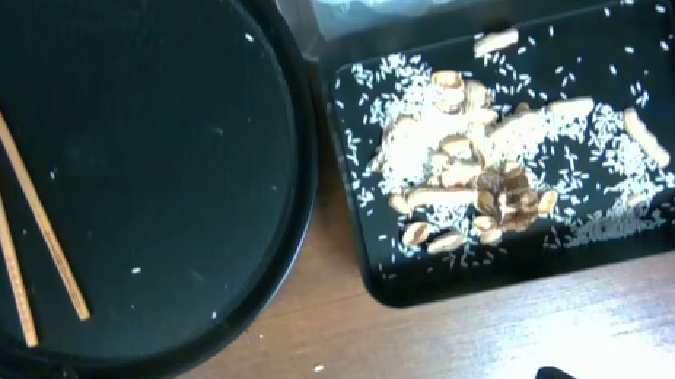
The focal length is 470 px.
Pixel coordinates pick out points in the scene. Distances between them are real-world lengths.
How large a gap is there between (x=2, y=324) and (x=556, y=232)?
17.01 inches

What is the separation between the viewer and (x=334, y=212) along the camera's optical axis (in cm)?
35.9

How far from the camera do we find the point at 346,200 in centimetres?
36.0

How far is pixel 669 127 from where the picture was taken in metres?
0.365

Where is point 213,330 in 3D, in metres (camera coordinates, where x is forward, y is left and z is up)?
(0.348, 0.094, -0.107)

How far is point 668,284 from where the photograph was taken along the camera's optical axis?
0.364 m

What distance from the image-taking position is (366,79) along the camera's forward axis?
14.12 inches

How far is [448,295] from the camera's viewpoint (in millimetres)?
338

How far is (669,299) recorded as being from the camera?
36.3 centimetres

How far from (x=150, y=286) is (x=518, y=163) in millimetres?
290

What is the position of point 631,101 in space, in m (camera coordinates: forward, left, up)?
(0.365, -0.214, 0.064)

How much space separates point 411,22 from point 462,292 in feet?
0.644

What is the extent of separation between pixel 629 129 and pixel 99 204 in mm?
399

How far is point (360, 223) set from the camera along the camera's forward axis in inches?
14.03

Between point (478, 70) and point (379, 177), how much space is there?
106 mm

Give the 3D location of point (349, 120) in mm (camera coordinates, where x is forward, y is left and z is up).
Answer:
(358, -8, 51)

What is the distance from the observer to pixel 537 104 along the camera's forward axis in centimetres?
36.2

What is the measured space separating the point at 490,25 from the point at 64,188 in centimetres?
34.3
